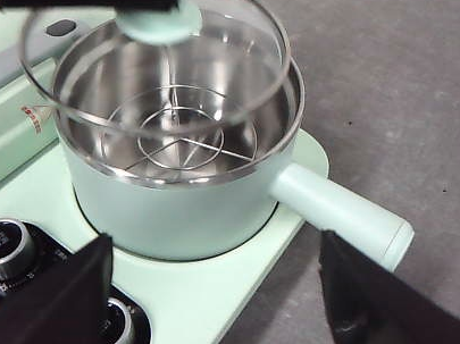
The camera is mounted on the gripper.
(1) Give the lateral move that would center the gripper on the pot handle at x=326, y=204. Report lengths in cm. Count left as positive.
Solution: -6.3
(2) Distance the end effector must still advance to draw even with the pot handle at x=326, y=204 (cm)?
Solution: 15.2
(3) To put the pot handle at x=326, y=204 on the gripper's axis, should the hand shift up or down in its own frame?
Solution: down
